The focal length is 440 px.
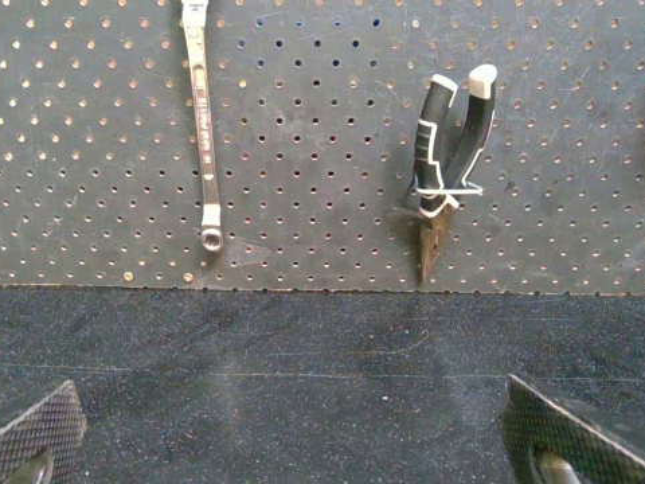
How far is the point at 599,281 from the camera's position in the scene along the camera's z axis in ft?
1.268

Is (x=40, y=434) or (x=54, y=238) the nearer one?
(x=40, y=434)

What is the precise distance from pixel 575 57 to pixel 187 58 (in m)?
0.262

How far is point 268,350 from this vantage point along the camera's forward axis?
1.031ft

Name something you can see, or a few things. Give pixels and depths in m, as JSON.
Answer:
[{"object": "slim wrench", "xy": [200, 121], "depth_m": 0.300}]

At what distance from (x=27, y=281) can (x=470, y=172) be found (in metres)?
0.374

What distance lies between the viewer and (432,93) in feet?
0.879

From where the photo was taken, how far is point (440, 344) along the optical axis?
1.083 feet

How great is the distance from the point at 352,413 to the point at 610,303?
9.97 inches

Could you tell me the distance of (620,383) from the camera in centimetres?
30.9

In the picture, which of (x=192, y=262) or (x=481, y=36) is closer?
(x=481, y=36)

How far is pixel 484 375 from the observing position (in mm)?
306

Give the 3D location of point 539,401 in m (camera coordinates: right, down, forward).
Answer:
(0.040, 0.030, 0.085)

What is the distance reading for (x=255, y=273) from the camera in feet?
1.210

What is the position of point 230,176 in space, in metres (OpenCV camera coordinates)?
(-0.071, -0.050, 0.330)

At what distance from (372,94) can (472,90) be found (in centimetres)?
6.5

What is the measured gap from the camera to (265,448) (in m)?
0.247

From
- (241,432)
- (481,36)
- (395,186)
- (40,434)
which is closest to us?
(40,434)
